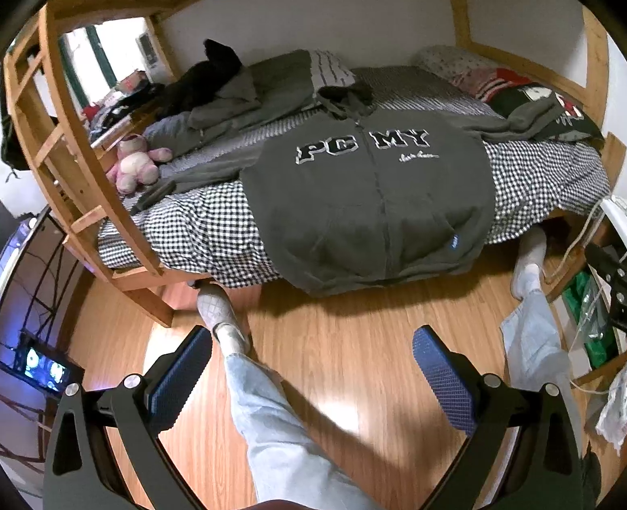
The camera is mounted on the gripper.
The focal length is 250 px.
- From the camera, how far is the surface at [153, 381]?
1: 2.0 centimetres
2: 11.8 centimetres
3: 3.7 centimetres
4: 6.6 centimetres
- 4
- What is the distance between the camera and the surface at [190, 109]?
1: 174.9 centimetres
2: 92.9 centimetres
3: 329.4 centimetres
4: 49.3 centimetres
- 2
- Could you estimate how far the surface at [420, 241] is from the camera?
1: 60.3 centimetres
2: 118.1 centimetres
3: 231.4 centimetres
4: 453.2 centimetres
- 1
- How far does the surface at [137, 160] lie from the point of view of this shot?
1: 53.2 centimetres
2: 79.6 centimetres
3: 119.2 centimetres
4: 35.6 centimetres
- 2
- In this photo, does the surface at [112, 305] lie less than 300 centimetres from the point the shot was taken from?
1: Yes
2: No
- 1
